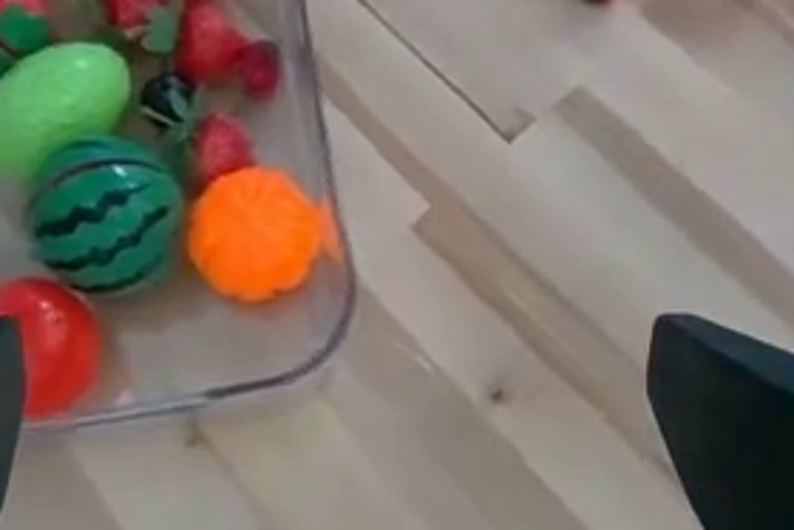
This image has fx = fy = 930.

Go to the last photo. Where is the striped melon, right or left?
Left
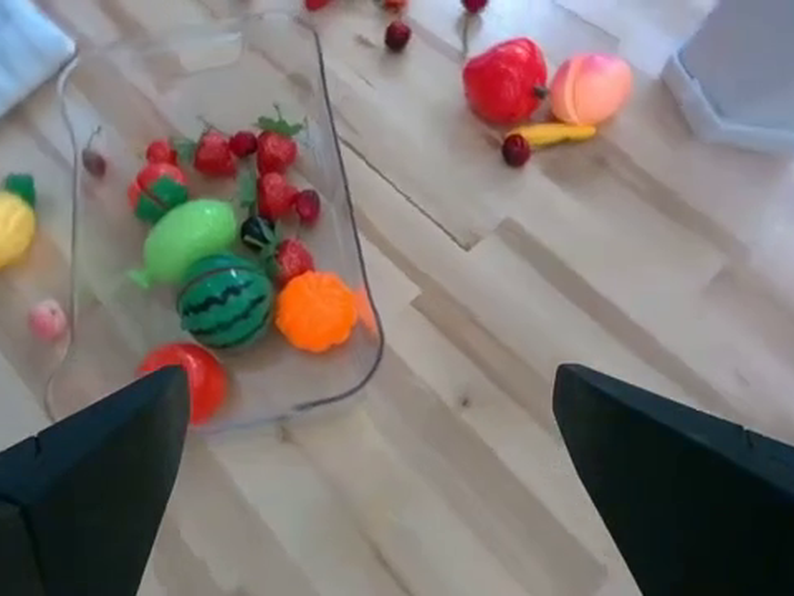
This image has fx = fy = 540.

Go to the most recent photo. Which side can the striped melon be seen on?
Left
